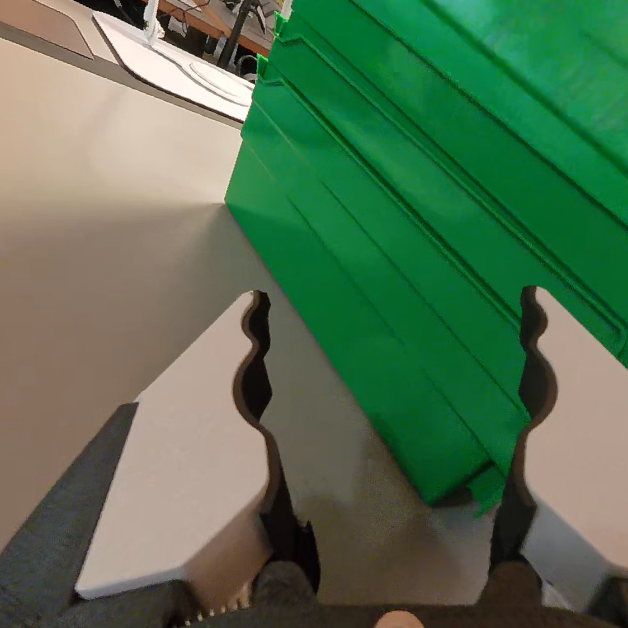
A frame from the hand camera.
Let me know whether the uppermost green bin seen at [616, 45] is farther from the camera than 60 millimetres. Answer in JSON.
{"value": true}
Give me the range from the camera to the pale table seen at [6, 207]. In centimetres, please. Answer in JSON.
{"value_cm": 24.7}
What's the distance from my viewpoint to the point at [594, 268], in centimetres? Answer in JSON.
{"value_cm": 14.6}
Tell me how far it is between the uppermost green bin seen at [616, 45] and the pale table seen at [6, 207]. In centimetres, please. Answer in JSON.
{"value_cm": 27.2}
